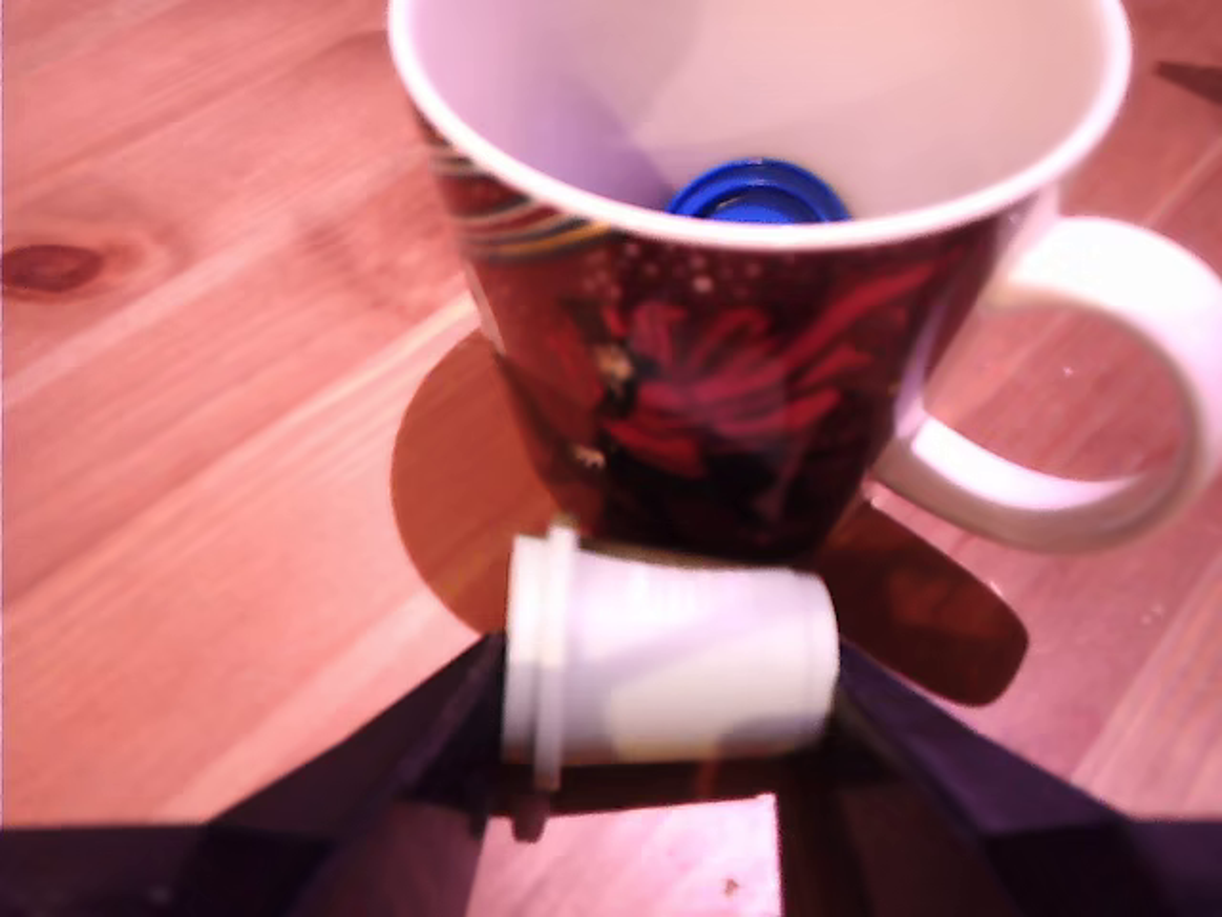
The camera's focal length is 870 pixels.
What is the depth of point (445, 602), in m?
0.149
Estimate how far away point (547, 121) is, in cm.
14.3
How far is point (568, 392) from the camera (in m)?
0.115
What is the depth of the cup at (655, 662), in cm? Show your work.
Physical size ≈ 4.2 cm
Endpoints: (506, 655), (836, 671)
Size in the image = √((836 − 506)² + (671 − 655)²) = 330 px
Distance = focal length × physical size / size in the image = 870 × 4.2 / 330 = 11.1 cm
